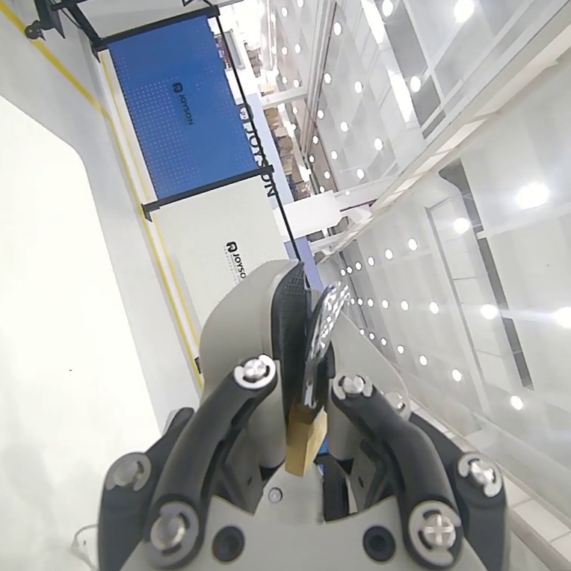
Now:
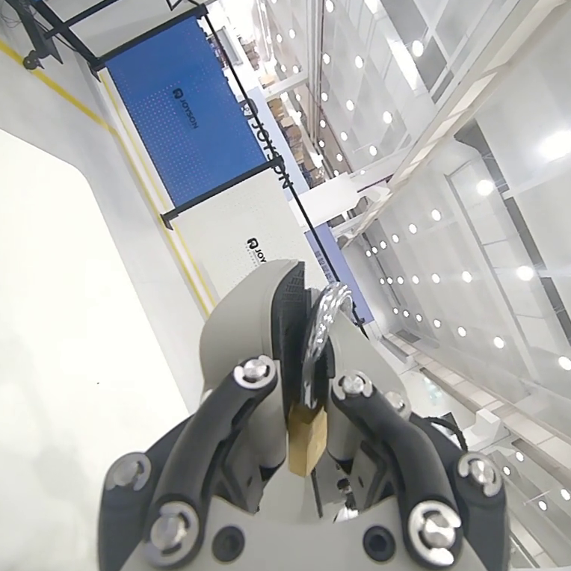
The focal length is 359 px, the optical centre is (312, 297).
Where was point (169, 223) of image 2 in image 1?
[149, 214]
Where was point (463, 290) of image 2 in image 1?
[429, 320]
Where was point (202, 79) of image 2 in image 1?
[204, 78]
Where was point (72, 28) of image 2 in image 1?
[80, 5]
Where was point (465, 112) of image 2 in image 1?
[452, 151]
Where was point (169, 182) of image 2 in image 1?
[155, 174]
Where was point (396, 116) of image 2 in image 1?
[386, 145]
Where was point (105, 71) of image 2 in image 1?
[106, 52]
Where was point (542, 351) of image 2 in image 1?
[497, 389]
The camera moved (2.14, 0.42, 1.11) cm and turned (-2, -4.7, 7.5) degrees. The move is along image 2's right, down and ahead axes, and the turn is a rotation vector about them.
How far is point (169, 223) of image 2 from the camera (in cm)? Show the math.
Match in image 1: (149, 214)
Lens distortion: small
Corrected for the turn = (149, 214) rotated by (2, 4.7, -7.5) degrees = (172, 223)
Parallax in x = 172 − 169 = 3 px, too small to triangulate
Depth ≈ 321.4 cm
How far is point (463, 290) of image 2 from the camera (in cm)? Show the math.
Match in image 1: (429, 320)
Lens distortion: small
Corrected for the turn = (429, 320) rotated by (2, 4.7, -7.5) degrees = (464, 290)
Parallax in x = 464 − 463 = 1 px, too small to triangulate
Depth ≈ 664.6 cm
